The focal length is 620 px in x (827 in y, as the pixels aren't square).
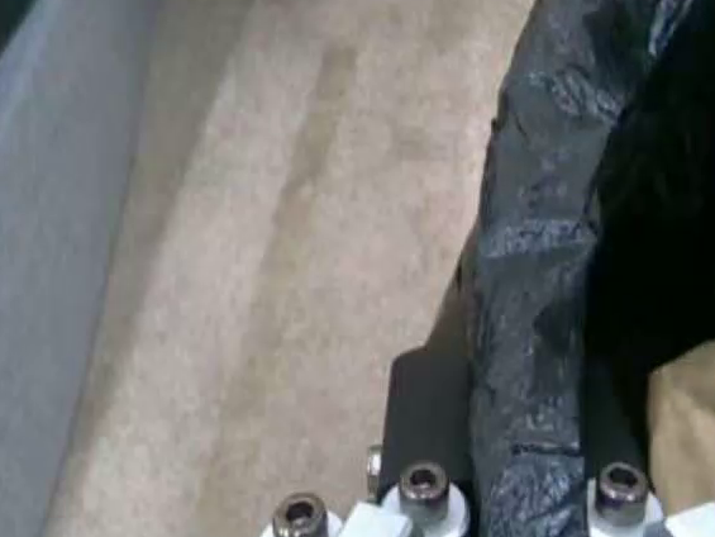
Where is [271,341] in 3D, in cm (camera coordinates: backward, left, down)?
(-57.6, 7.7, 5.0)

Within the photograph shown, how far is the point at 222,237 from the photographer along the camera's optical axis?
65.5 cm

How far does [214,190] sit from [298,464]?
0.914 feet

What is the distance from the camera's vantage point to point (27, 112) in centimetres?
54.4

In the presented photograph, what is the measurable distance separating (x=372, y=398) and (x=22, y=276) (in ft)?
0.931

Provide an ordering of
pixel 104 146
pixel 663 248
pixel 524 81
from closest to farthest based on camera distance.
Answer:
pixel 524 81, pixel 663 248, pixel 104 146

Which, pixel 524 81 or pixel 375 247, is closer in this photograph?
pixel 524 81

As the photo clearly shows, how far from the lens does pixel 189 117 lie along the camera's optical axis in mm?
765

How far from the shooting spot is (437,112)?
69.5 centimetres

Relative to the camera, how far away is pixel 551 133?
0.116 metres

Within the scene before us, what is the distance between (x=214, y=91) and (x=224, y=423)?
0.357 m

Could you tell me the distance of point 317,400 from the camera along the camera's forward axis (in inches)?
21.04

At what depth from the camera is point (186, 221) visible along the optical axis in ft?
2.222

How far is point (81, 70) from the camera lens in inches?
25.09

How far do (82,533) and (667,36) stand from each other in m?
0.519

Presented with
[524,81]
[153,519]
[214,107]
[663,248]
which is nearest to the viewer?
[524,81]

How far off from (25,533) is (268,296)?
0.241 meters

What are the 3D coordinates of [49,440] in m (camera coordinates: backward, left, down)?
(-0.535, 0.251, 0.107)

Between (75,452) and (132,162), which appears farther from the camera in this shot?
(132,162)

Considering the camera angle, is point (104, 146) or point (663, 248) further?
point (104, 146)

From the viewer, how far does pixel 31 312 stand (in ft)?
1.733

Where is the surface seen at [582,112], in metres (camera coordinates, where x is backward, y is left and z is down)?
(-0.117, -0.044, -0.023)

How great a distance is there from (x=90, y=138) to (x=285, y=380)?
0.270 meters
